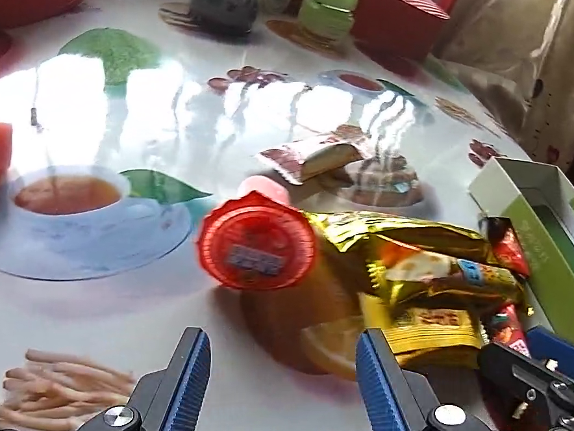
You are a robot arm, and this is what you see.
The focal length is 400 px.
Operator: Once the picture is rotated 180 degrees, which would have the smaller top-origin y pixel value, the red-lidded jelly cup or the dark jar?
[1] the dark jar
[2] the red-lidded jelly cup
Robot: [2]
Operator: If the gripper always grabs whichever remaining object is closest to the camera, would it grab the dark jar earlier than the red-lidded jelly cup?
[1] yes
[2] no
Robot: [2]
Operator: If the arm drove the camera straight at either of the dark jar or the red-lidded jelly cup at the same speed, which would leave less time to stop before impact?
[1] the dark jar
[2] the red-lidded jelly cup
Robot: [2]
